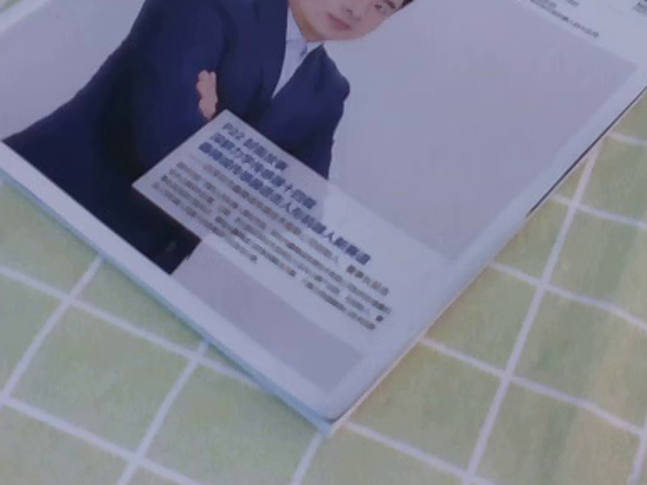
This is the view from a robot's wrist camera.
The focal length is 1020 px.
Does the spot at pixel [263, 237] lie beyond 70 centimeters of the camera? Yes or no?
no

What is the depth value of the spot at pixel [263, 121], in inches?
15.5 inches

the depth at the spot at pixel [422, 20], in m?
0.432 meters

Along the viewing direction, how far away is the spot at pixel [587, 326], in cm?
35.7 centimeters

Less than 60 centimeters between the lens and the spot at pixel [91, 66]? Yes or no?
yes

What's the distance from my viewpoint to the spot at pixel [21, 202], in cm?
36.7 centimeters

